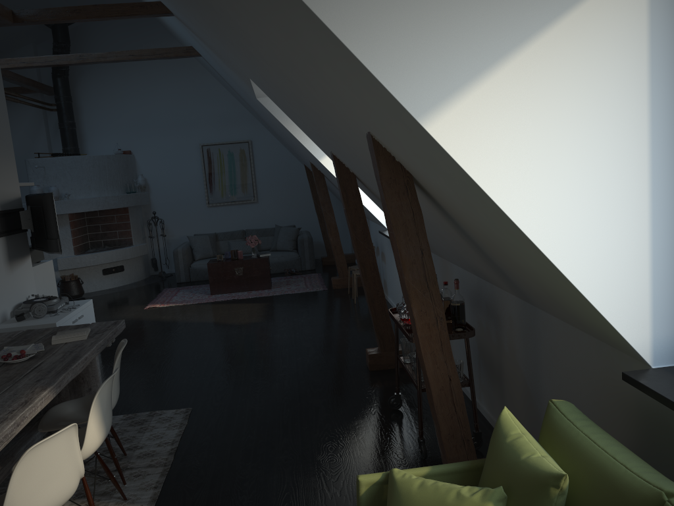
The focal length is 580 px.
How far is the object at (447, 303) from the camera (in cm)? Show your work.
Endpoints: (444, 281), (451, 321)
Physical size ~ 25.3 cm
Size in the image = sqrt((451 - 444)**2 + (321 - 281)**2) = 41 px
Depth = focal length * physical size / size in the image = 580 * 25.3 / 41 = 357.9 cm
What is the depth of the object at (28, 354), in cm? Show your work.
Endpoints: (18, 351), (43, 351)
Physical size ~ 14.7 cm
Size in the image = 43 - 18 = 25 px
Depth = focal length * physical size / size in the image = 580 * 14.7 / 25 = 341.0 cm
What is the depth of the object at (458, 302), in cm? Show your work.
Endpoints: (456, 278), (459, 331)
Physical size ~ 31.6 cm
Size in the image = sqrt((459 - 456)**2 + (331 - 278)**2) = 53 px
Depth = focal length * physical size / size in the image = 580 * 31.6 / 53 = 345.8 cm
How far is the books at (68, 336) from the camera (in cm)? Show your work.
Endpoints: (51, 338), (89, 332)
Physical size ~ 25.0 cm
Size in the image = sqrt((89 - 51)**2 + (338 - 332)**2) = 38 px
Depth = focal length * physical size / size in the image = 580 * 25.0 / 38 = 381.6 cm
